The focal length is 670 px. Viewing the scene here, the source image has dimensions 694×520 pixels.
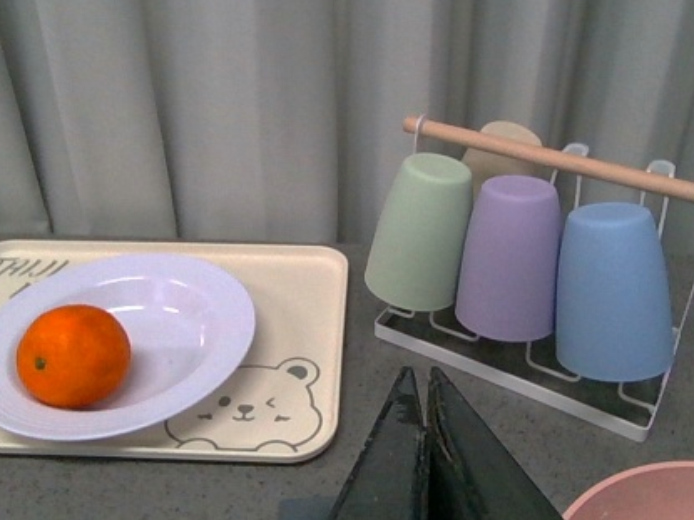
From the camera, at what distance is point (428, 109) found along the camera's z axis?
64.0cm

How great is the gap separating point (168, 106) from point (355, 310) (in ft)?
0.905

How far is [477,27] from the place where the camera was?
63.4 centimetres

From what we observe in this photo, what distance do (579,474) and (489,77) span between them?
15.01 inches

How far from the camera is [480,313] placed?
48.9cm

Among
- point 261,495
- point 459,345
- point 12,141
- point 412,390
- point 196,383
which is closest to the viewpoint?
point 412,390

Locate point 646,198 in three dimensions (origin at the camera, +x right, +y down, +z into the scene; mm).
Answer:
(229, -47, 505)

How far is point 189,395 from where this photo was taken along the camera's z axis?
0.475m

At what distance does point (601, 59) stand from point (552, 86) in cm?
5.7

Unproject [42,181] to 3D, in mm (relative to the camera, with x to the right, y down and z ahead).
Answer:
(-330, -85, 718)

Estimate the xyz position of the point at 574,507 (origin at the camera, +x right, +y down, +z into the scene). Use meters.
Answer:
(0.108, 0.118, 0.319)

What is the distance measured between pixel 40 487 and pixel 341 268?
1.083ft

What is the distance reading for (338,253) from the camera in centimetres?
67.5

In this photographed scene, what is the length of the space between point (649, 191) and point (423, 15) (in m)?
0.260

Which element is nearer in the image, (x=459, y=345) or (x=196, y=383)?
(x=196, y=383)

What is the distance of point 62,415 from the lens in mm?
463

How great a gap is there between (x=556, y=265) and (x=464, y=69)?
26.8 centimetres

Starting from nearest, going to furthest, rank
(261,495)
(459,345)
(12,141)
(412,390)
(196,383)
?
(412,390) < (261,495) < (196,383) < (459,345) < (12,141)

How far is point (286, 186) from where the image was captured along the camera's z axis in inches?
26.91

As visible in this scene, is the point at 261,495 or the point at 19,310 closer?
the point at 261,495

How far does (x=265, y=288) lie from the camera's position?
64.5cm

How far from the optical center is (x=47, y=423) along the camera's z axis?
451mm

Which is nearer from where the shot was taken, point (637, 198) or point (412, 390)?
point (412, 390)
